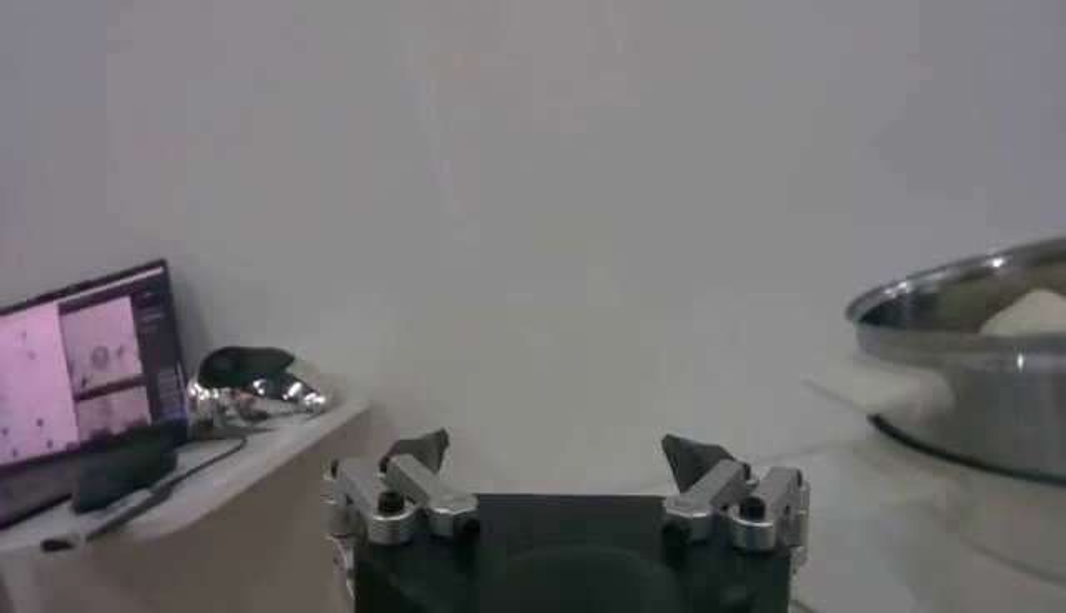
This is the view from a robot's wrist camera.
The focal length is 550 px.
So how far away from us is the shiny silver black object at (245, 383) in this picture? 697 millimetres
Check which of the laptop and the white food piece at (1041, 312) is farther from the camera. The laptop
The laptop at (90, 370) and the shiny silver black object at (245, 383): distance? 295 millimetres
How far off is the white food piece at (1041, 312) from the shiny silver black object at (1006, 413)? 184 millimetres
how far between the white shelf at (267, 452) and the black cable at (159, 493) 106 millimetres
